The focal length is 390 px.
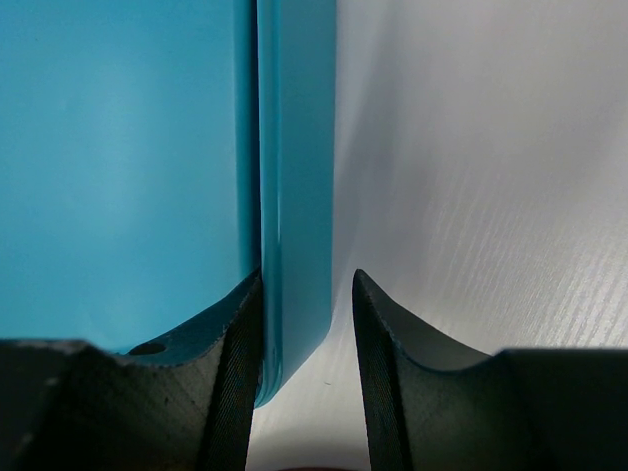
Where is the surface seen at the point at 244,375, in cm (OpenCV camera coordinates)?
(-1.8, 3.6, 10.0)

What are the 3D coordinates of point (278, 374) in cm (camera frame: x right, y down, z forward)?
(-1.2, 4.7, 13.3)

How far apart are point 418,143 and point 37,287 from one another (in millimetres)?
179

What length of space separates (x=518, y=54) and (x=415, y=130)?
0.044 metres

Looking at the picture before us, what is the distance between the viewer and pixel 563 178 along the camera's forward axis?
0.140 meters

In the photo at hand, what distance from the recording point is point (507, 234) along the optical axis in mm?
151

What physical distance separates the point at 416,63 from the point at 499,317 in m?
0.107

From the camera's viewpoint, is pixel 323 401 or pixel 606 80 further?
pixel 323 401

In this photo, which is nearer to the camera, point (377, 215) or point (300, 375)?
point (377, 215)

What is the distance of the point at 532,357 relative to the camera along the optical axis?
35 mm

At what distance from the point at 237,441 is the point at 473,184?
0.400 ft

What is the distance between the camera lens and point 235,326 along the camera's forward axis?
0.306ft

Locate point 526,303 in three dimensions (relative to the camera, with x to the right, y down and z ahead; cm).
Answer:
(8.3, 2.7, 15.2)

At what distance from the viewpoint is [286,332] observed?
0.137m

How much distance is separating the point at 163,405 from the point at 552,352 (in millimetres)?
47

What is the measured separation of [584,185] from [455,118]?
52 millimetres

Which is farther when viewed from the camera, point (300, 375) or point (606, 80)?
point (300, 375)

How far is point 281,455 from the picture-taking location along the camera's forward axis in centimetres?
21.1

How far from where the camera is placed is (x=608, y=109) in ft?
0.433

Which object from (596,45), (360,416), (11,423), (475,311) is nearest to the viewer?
(11,423)

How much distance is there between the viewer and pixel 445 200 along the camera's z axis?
0.157 meters

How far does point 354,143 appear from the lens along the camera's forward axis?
168 millimetres

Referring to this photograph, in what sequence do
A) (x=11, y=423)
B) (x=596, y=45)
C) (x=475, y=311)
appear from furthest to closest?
(x=475, y=311)
(x=596, y=45)
(x=11, y=423)
